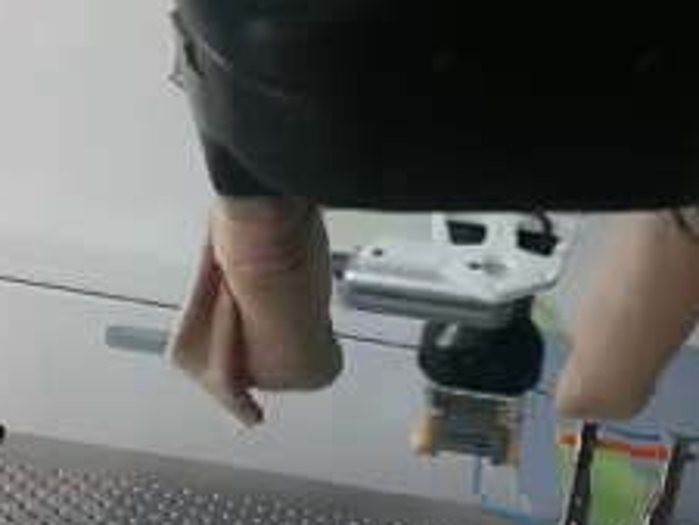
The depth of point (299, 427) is 110.2 cm.
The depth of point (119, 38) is 135.1 cm.
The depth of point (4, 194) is 136.1 cm.
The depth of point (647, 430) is 92.4 cm.
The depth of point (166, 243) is 137.2 cm.
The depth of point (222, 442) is 110.1 cm.
